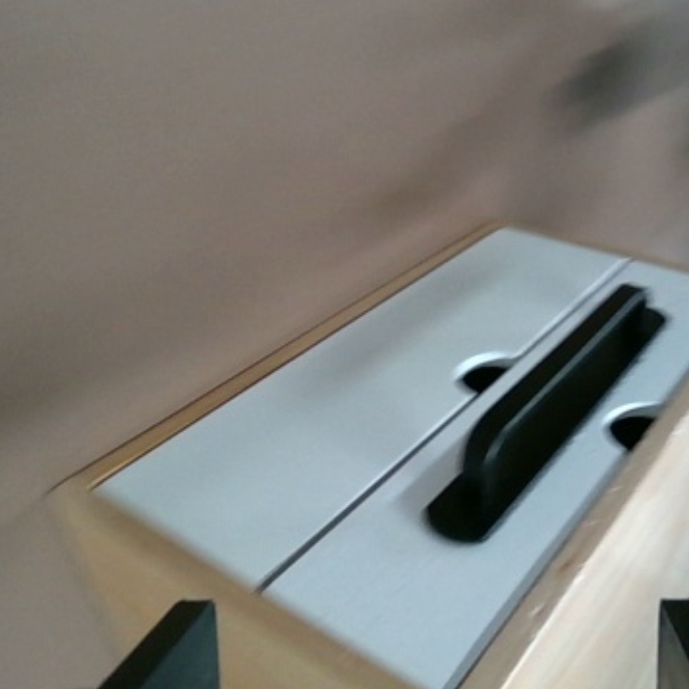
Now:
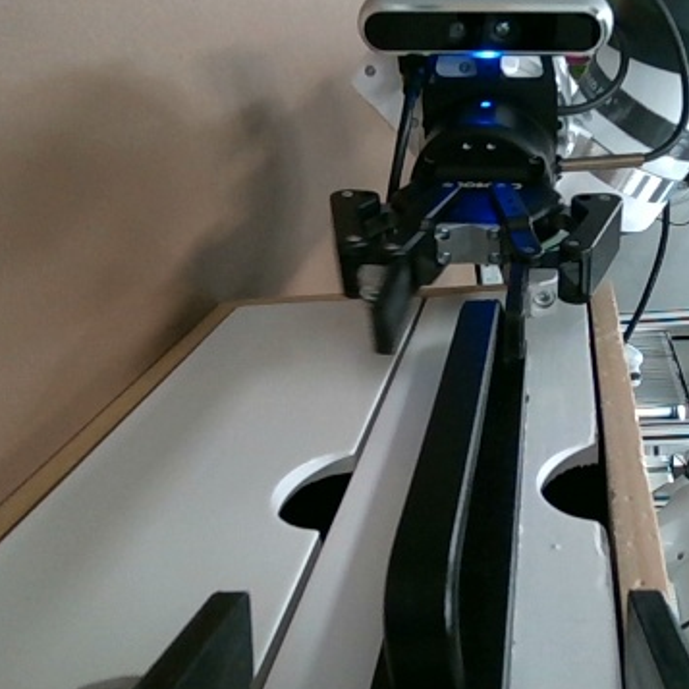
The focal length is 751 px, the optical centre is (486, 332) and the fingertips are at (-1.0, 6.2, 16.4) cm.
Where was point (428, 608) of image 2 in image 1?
[483, 446]
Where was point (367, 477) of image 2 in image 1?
[516, 374]
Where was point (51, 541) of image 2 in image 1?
[340, 351]
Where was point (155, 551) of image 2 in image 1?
[388, 375]
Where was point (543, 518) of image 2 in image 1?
[597, 436]
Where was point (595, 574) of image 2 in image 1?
[602, 472]
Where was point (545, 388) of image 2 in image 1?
[657, 359]
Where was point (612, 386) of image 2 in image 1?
out of view
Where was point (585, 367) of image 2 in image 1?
out of view
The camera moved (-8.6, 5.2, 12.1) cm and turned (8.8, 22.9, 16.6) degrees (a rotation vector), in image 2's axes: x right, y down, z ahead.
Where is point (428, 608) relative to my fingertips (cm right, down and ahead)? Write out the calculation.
Match in image 1: (483, 446)
Lens distortion: small
With the camera's turn undone = (483, 446) rotated by (-8.8, -22.9, -16.6) degrees = (220, 624)
Disparity in x = 220 - 428 = -208 px
Pixels from centre = 220 - 486 = -266 px
Depth = (focal length * move right - pixels from centre * move ahead) / disparity = (751 * (-8.6) - (-266) * 12.1) / (-208) = (-6458.6 - (-3218.6)) / (-208) = -3240 / (-208) = 15.6 cm
Right of the camera = (x - centre x) * depth / focal length = (428 - 486) * 15.6 / 751 = -1.2 cm
Down from the camera = (y - centre y) * depth / focal length = (608 - 332) * 15.6 / 751 = 5.7 cm
Offset = (right, down, depth) - fingertips = (-1.2, 5.7, 15.6) - (-1.0, 6.2, 16.4) = (-0.2, -0.5, -0.8) cm
Between the fingers? yes
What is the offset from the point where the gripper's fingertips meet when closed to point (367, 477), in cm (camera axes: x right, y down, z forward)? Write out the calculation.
Match in image 1: (516, 374)
Lens distortion: small
With the camera's turn undone = (516, 374) rotated by (-8.8, -22.9, -16.6) degrees = (235, 533)
Disparity in x = 235 - 367 = -132 px
Pixels from centre = 235 - 486 = -251 px
Depth = (focal length * move right - pixels from centre * move ahead) / disparity = (751 * (-8.6) - (-251) * 12.1) / (-132) = (-6458.6 - (-3037.1)) / (-132) = -3421.5 / (-132) = 25.9 cm
Right of the camera = (x - centre x) * depth / focal length = (367 - 486) * 25.9 / 751 = -4.1 cm
Down from the camera = (y - centre y) * depth / focal length = (477 - 332) * 25.9 / 751 = 5.0 cm
Offset = (right, down, depth) - fingertips = (-4.1, 5.0, 25.9) - (-1.0, 6.2, 16.4) = (-3.1, -1.2, 9.5) cm
Between the fingers? no
